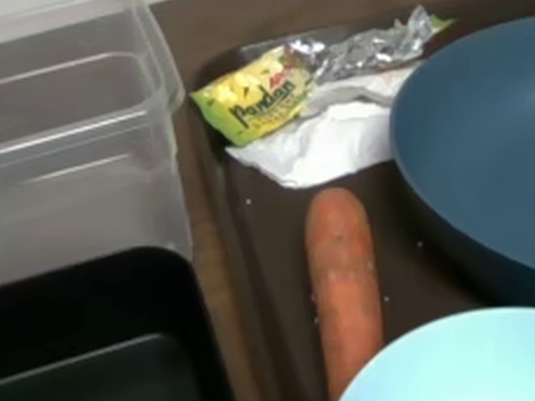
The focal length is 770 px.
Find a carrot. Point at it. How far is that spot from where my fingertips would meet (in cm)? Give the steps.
Where the fingertips would meet: pixel (223, 357), depth ≈ 9.5 cm
Carrot: pixel (336, 238), depth ≈ 31.4 cm
Ahead = object depth − fingertip depth = 31.4 − 9.5 = 21.9 cm
Right of the fingertips ≈ 4.4 cm
Down from the fingertips ≈ 2.8 cm
Distance = √(ahead² + right² + down²) = √(21.9² + 4.4² + 2.8²) = 22.5 cm
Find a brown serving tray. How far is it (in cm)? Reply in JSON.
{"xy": [259, 207], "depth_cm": 37.8}
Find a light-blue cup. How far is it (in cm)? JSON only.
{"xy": [484, 366], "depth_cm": 24.5}
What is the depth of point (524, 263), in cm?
25.8
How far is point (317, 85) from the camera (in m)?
0.436
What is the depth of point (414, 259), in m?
0.331
